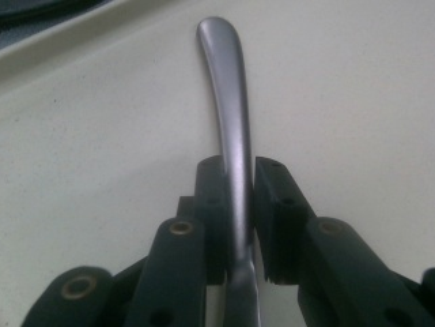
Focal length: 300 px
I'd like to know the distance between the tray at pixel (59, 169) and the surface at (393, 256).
around 0.140m
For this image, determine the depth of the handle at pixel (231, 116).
around 0.104m
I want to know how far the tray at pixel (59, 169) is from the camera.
around 0.110m
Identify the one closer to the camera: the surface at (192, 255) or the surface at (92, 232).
the surface at (192, 255)
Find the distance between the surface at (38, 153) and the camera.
around 0.111m
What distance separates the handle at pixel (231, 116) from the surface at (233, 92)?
around 0.010m
